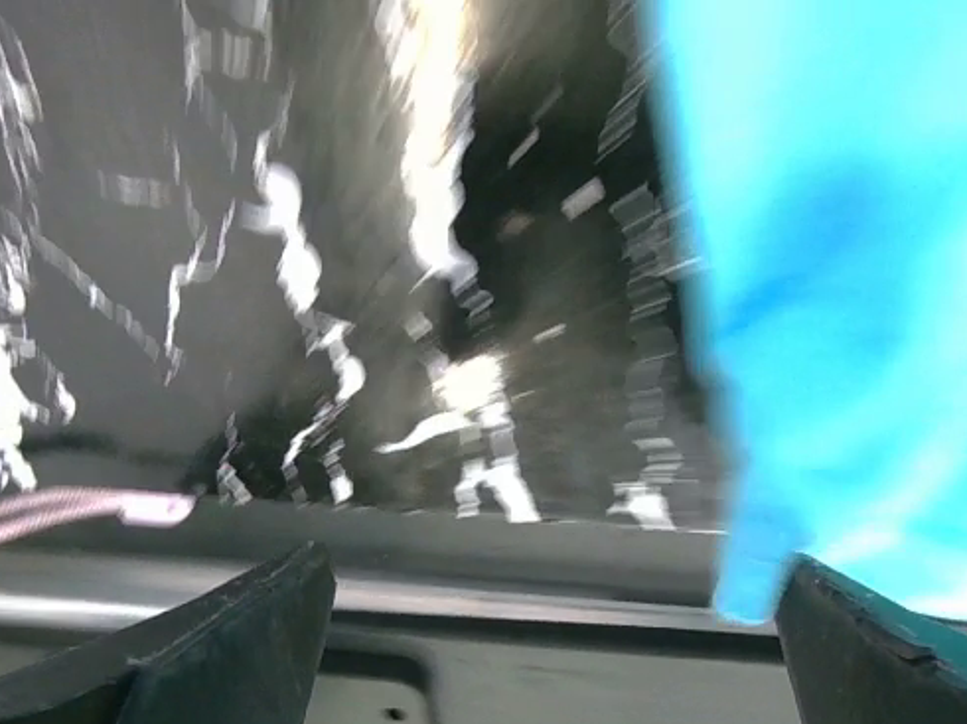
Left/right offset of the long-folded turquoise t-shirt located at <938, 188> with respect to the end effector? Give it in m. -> 0.07 m right
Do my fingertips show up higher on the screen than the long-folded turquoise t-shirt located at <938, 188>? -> no
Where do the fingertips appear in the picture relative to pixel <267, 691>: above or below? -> above
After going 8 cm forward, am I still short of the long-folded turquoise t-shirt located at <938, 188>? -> no
